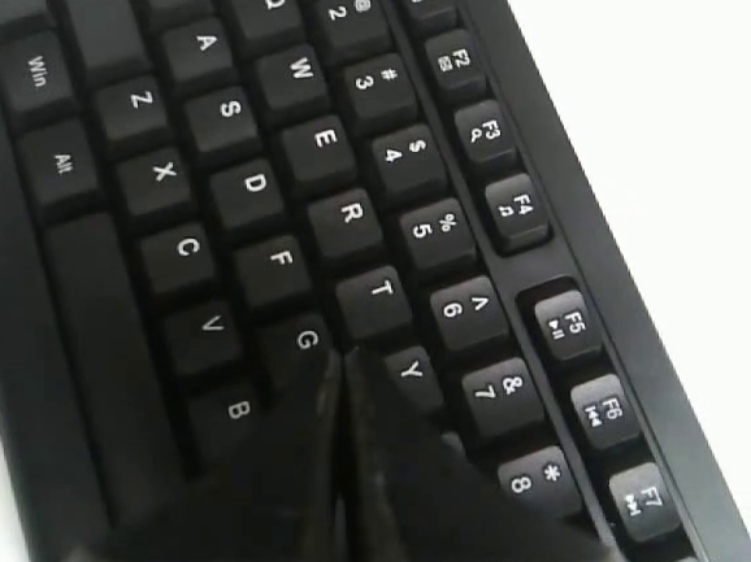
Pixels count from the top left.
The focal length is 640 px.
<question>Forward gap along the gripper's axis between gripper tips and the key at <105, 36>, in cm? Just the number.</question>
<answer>6.3</answer>
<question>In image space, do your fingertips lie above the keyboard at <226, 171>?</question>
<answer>no</answer>
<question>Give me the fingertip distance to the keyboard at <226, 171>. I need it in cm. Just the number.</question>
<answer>6.4</answer>
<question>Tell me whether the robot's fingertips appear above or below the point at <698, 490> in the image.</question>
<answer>above</answer>
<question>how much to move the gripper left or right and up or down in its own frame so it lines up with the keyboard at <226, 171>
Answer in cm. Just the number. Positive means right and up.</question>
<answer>-2.6, 3.9</answer>
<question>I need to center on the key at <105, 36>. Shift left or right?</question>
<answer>left</answer>
